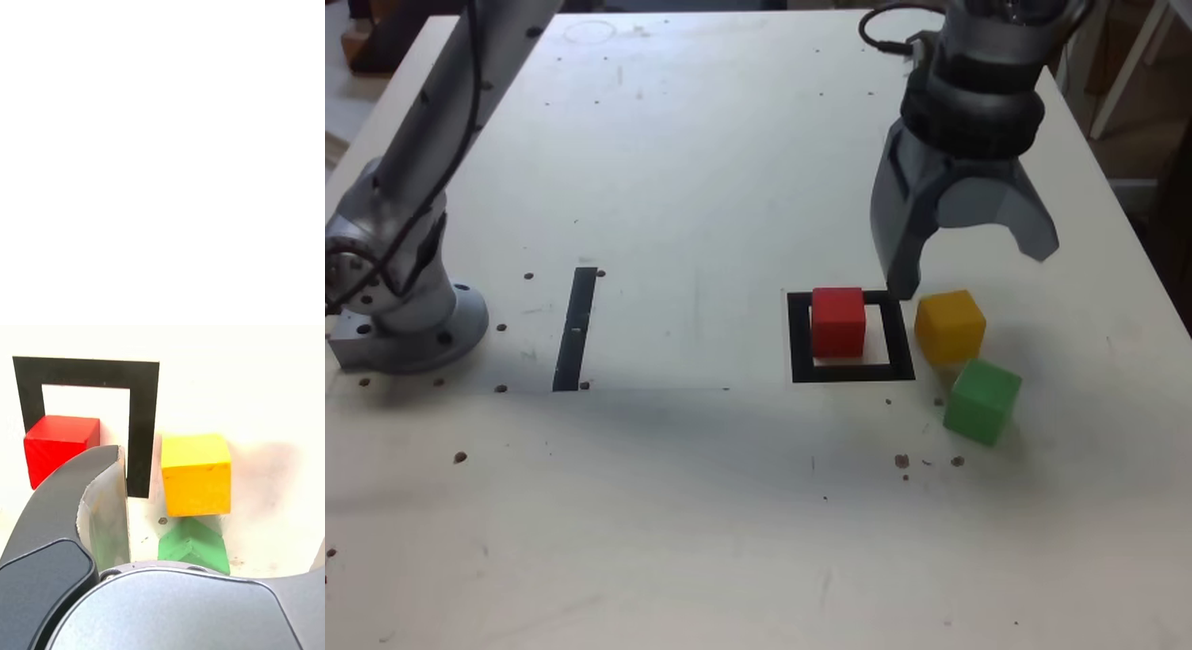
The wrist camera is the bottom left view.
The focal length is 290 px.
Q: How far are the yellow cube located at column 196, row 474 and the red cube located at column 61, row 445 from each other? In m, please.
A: 0.084 m
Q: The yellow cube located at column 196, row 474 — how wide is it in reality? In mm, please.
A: 40 mm
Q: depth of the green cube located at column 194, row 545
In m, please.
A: 0.211 m
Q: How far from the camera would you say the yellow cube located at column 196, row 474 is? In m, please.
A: 0.173 m
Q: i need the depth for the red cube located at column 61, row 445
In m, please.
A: 0.172 m
